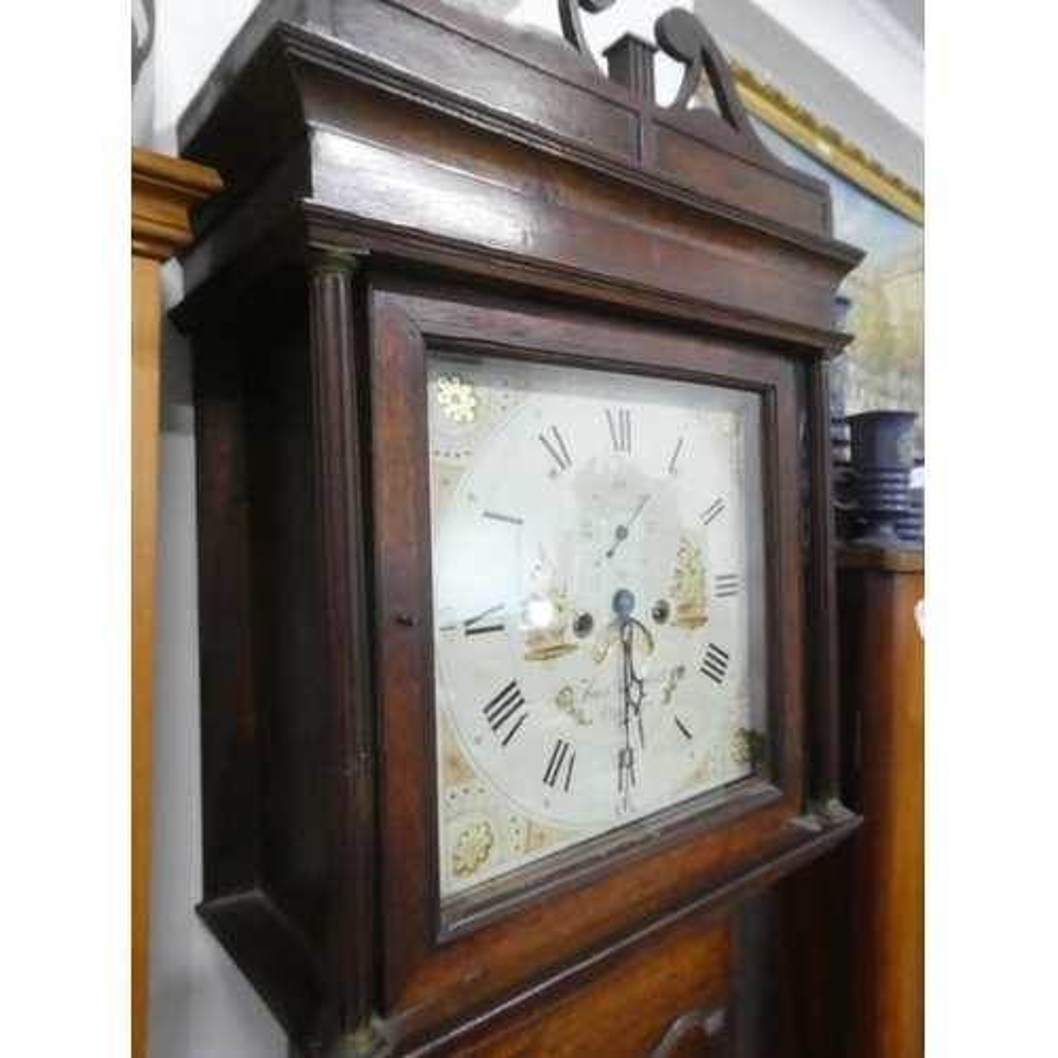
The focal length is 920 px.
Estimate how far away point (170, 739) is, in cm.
63.2
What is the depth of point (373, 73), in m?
0.47
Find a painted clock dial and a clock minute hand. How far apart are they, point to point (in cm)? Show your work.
Painted clock dial: at (587, 602), depth ~ 60.3 cm
Clock minute hand: at (629, 665), depth ~ 62.7 cm
Offset in the image plane ~ 5.5 cm
Depth offset = 62.7 - 60.3 = 2.4 cm
Distance = sqrt(offset in the image plane**2 + depth offset**2) = sqrt(5.5**2 + 2.4**2) = 6.0 cm
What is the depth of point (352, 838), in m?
0.48
